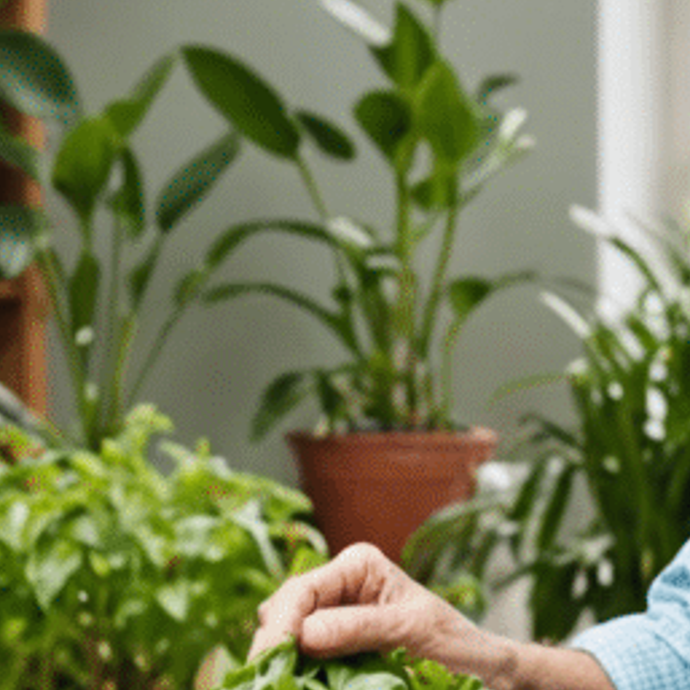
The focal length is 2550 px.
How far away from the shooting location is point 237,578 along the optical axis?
9.01ft

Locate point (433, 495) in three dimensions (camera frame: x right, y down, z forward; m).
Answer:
(0.17, 0.28, 4.78)

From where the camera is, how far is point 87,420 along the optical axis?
182 inches

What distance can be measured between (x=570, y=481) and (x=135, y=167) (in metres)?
1.01

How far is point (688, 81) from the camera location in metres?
5.47

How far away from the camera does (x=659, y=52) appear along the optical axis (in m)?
5.49

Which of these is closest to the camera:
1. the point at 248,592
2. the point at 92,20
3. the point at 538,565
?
the point at 248,592

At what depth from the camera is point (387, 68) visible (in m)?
4.82

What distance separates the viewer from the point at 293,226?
4.98 m

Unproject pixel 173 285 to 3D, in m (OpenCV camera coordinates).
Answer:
(-0.35, -0.12, 5.14)

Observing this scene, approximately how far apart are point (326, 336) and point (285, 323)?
0.30 feet

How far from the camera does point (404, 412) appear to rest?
4.88m

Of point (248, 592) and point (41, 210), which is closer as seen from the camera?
point (248, 592)

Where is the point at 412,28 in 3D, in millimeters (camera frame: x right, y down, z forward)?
(123, -585, 4743)

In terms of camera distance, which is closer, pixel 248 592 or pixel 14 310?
pixel 248 592

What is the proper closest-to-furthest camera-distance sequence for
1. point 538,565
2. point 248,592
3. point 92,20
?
1. point 248,592
2. point 538,565
3. point 92,20

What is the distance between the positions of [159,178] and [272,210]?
0.82 feet

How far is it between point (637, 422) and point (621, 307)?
1.13 meters

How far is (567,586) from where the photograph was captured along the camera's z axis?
430 centimetres

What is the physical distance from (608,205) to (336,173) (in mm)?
564

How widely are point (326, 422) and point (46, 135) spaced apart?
0.77 m

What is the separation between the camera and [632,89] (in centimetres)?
542

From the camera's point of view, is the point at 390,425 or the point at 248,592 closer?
the point at 248,592
